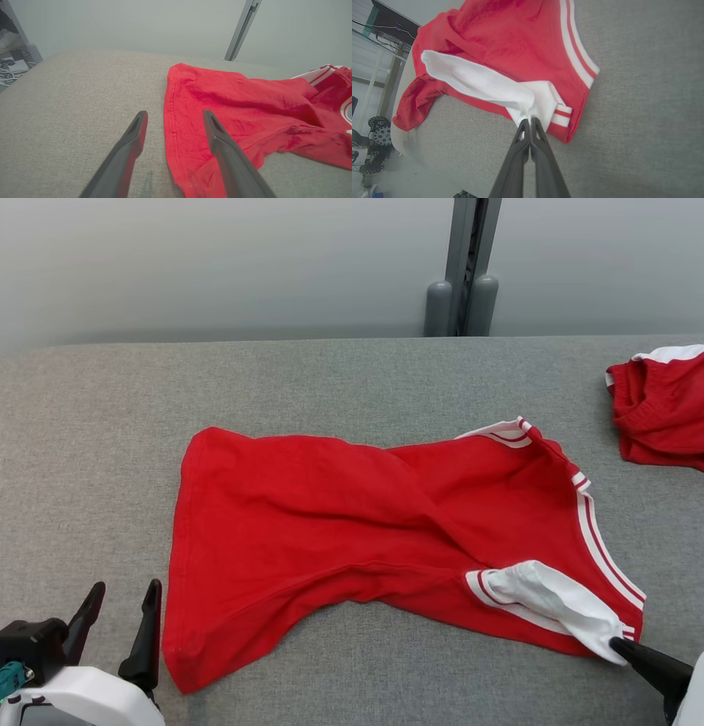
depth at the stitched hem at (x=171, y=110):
22.7 cm
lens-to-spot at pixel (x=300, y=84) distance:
27.2 cm
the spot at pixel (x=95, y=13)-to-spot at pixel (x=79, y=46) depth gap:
9.0 cm
